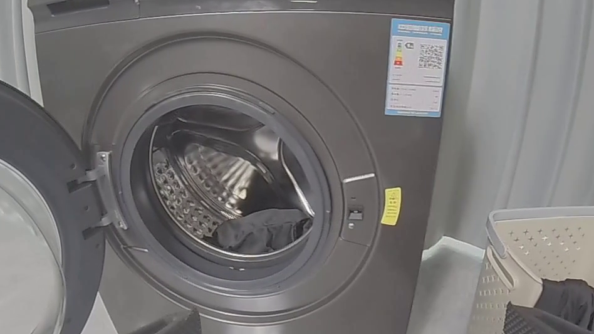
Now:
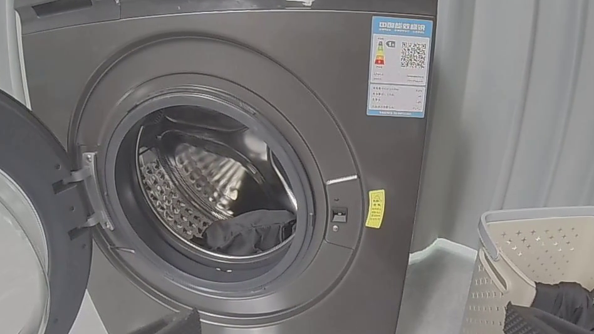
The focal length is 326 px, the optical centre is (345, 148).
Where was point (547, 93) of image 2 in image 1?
[552, 95]
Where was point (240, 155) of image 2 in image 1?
[251, 154]
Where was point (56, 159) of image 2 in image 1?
[70, 158]
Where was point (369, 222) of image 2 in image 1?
[385, 219]
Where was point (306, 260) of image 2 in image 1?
[321, 258]
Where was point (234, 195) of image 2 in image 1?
[242, 195]
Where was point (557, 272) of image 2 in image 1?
[564, 271]
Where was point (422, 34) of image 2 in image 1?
[439, 36]
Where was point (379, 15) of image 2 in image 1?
[398, 18]
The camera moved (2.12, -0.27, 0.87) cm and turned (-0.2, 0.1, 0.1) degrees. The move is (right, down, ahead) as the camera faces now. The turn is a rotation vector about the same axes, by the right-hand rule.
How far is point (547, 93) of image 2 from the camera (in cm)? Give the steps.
In image 1: (552, 95)
Lens distortion: too large to triangulate
Estimated depth ≈ 92.3 cm
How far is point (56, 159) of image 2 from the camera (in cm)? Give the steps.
In image 1: (70, 158)
Lens distortion: too large to triangulate
Estimated depth ≈ 36.5 cm
